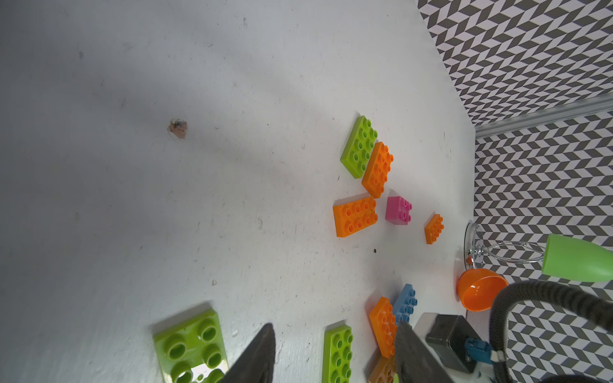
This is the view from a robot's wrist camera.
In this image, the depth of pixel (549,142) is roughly 64.7 cm.
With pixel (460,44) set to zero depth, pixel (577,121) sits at 13.3 cm.
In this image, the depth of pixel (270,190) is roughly 17.5 cm.
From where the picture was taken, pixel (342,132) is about 24.1 cm away.
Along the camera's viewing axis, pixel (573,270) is 41.4 cm out.
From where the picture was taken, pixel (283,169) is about 18.6 cm away.
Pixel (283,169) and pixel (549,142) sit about 86.1 cm from each other.
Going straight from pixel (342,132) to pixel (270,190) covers 11.3 cm.
